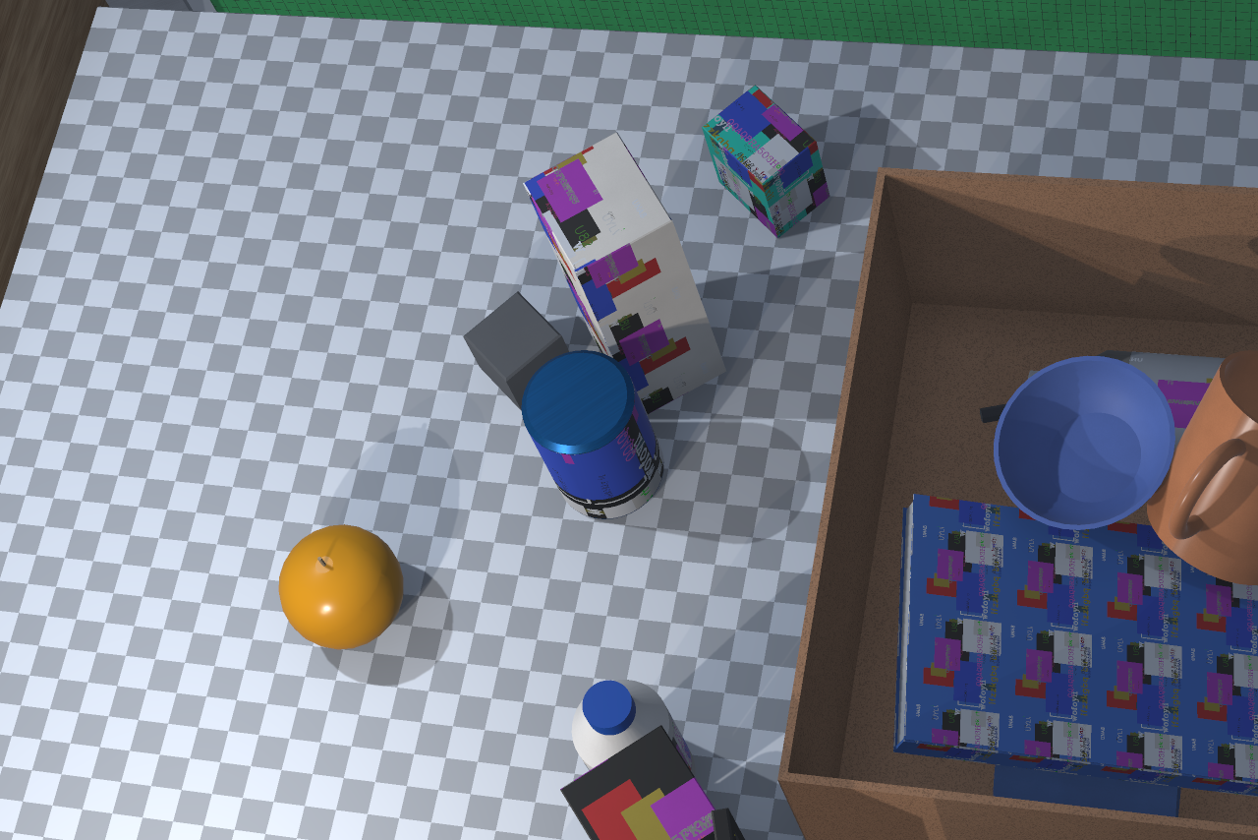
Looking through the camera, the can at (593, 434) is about 5.4 feet away.
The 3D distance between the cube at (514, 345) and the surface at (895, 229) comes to 0.9 feet.
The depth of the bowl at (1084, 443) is 5.1 feet.
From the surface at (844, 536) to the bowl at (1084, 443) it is 0.5 feet.
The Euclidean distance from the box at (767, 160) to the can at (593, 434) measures 0.8 feet.
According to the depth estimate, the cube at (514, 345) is 5.8 feet from the camera.
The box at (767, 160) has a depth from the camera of 5.7 feet.
